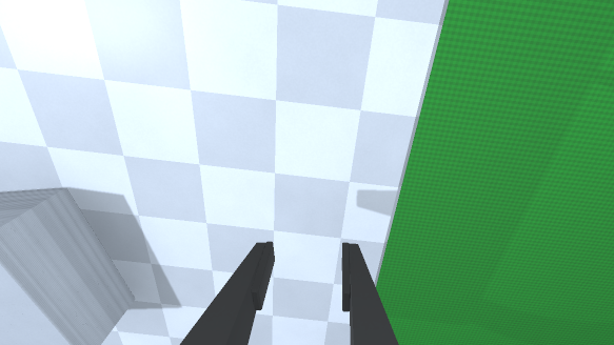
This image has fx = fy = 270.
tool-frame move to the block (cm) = 12 to the left, 3 down, 1 forward
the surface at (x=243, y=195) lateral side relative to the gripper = left
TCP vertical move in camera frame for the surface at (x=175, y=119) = up
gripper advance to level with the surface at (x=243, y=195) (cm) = 4
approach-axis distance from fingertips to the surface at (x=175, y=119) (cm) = 4
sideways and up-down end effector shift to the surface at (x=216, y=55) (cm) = 4 to the left, 6 up
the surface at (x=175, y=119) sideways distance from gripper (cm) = 6 to the left
